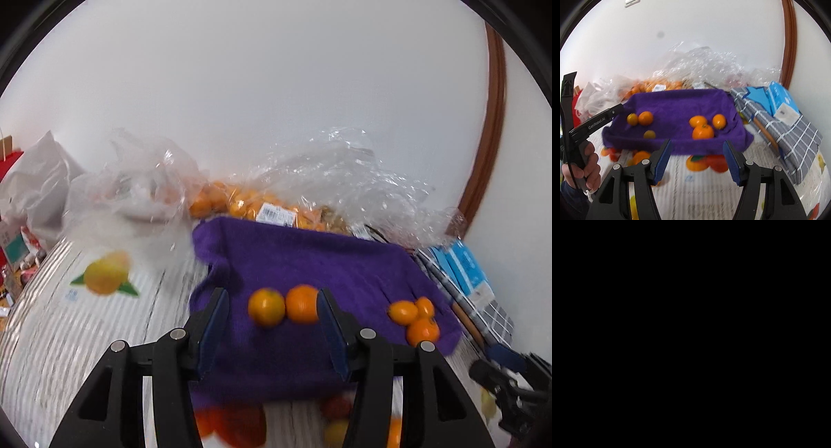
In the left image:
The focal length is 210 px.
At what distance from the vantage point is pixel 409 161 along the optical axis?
0.421 m

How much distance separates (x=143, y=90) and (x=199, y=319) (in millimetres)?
434

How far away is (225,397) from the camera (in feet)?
0.353

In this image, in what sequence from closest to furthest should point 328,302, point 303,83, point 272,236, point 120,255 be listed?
point 328,302 < point 120,255 < point 272,236 < point 303,83

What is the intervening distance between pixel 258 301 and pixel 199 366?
119 millimetres

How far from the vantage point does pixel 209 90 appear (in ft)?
0.998

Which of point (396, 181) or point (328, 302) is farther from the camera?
point (396, 181)

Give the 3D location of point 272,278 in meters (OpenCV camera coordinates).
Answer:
(0.000, 0.046, 0.246)

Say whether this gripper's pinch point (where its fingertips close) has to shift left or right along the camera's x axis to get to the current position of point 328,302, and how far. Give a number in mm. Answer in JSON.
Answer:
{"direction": "right", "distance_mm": 29}

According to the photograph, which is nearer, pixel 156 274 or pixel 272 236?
pixel 156 274

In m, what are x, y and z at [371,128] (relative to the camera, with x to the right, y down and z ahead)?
(0.211, -0.238, 0.375)

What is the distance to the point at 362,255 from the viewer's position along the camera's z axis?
32.8 cm

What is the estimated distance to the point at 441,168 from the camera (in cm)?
43.5

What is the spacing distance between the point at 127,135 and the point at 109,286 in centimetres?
15.7

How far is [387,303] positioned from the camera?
0.256 m

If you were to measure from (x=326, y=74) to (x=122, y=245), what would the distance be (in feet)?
1.468

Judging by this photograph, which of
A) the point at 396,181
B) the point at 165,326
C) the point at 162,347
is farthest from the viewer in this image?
the point at 396,181

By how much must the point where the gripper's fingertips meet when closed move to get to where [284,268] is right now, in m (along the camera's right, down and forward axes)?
(0.016, 0.002, 0.139)

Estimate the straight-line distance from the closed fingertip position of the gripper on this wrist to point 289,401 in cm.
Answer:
9.7

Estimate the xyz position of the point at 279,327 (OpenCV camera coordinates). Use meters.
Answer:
(0.007, 0.084, 0.191)

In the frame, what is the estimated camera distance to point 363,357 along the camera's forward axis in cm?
6.7

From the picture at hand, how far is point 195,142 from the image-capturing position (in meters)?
0.354

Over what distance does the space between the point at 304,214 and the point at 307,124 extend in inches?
7.12

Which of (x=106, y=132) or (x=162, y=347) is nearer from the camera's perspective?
(x=162, y=347)

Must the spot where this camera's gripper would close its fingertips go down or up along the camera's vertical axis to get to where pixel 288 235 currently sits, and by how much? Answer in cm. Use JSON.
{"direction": "up", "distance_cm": 4.1}

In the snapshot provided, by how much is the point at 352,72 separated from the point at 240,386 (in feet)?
1.661

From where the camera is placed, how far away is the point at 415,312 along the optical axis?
21.1 centimetres
